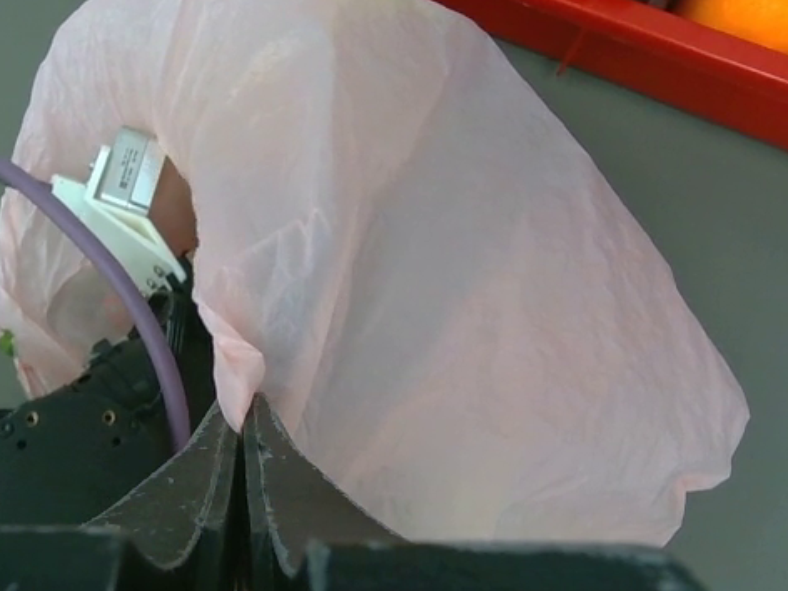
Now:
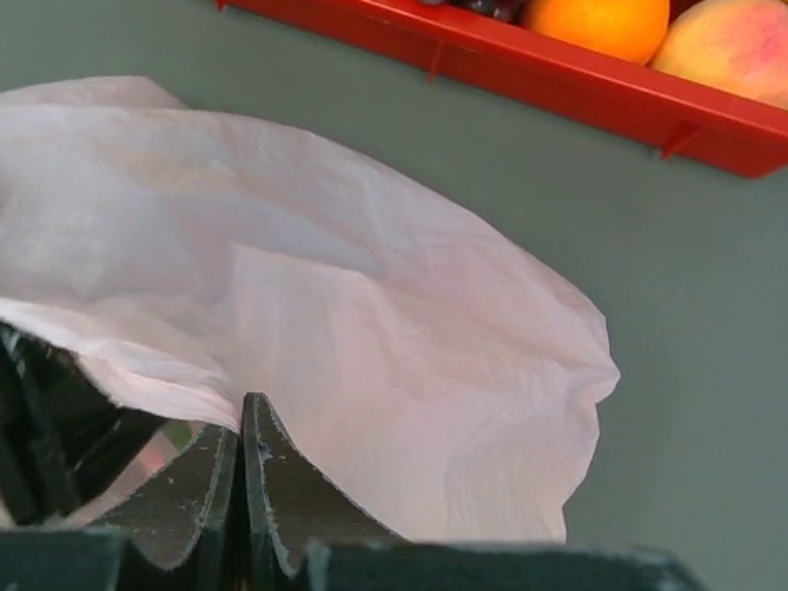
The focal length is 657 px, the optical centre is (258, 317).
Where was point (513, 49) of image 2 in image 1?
[668, 40]
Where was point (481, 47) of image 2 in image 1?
[632, 37]
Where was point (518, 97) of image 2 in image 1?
[656, 95]
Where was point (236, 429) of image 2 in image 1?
on the gripper
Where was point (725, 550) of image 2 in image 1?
out of view
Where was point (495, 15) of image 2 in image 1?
[650, 2]
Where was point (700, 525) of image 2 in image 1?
out of view
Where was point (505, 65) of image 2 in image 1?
[650, 59]
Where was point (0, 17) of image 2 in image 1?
out of view
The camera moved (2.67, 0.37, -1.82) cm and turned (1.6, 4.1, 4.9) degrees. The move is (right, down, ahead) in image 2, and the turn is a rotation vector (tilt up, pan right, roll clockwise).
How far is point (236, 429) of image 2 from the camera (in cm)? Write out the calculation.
In image 1: it moves with the camera, so can't triangulate
Estimated depth ≈ 12.4 cm
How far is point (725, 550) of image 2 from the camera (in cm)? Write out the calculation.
In image 1: out of view, so can't triangulate
Estimated depth ≈ 35.4 cm
